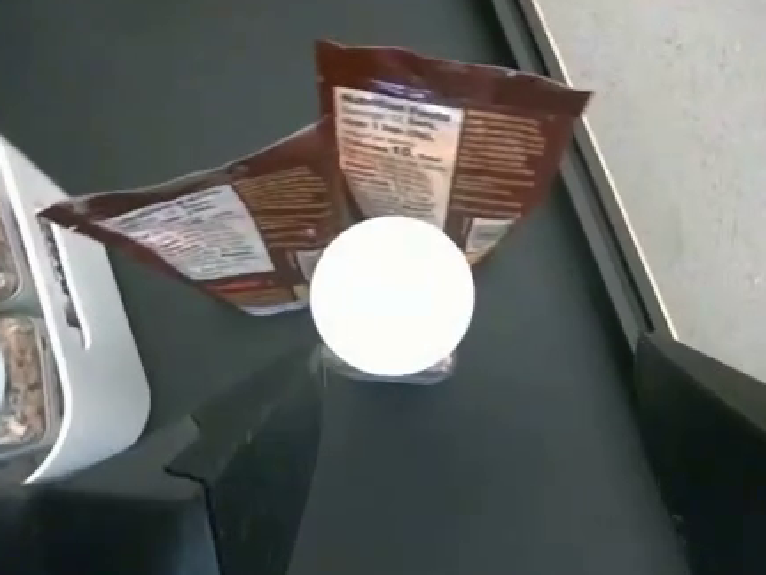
### Does the lid at (392,281) need to move down or up in the image so that it reaches the reddish-brown packet at (451,132)?
up

### In terms of width, is the lid at (392,281) smaller than 3 inches? Return a boolean.
true

